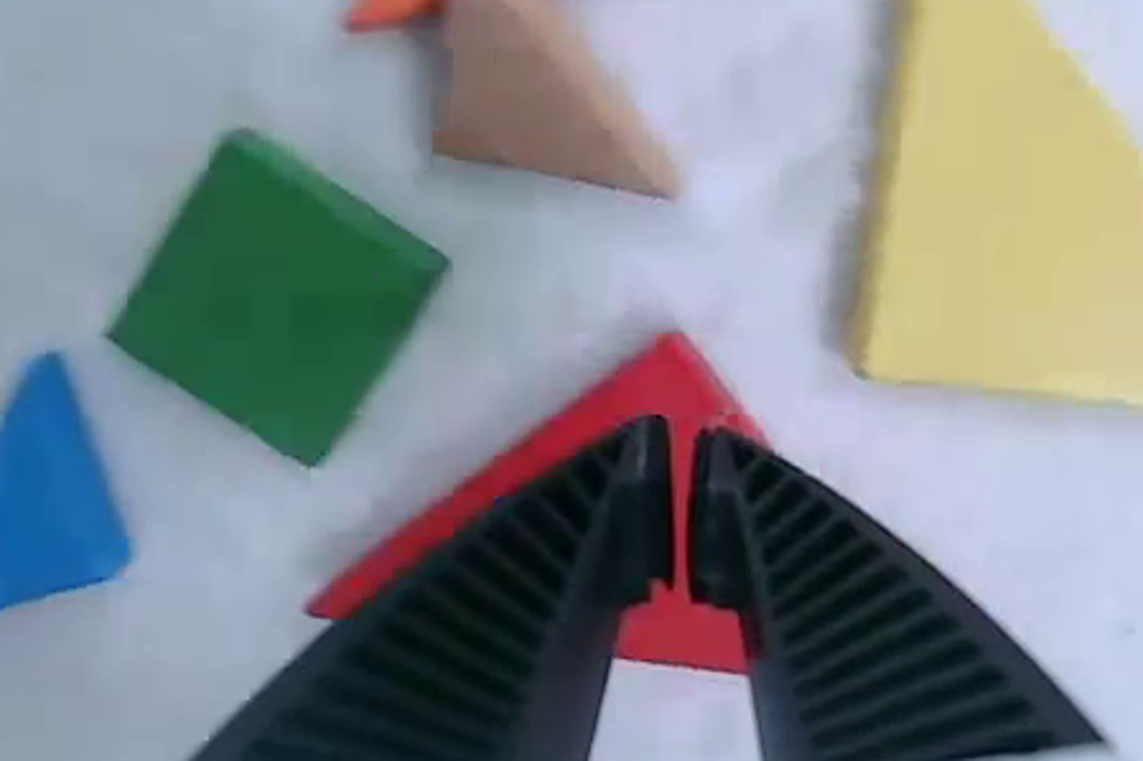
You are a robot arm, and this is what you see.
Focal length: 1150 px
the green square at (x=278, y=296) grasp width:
1.3 inches.
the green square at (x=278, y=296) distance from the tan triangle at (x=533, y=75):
1.8 inches.
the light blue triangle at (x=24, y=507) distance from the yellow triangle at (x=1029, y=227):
5.8 inches.
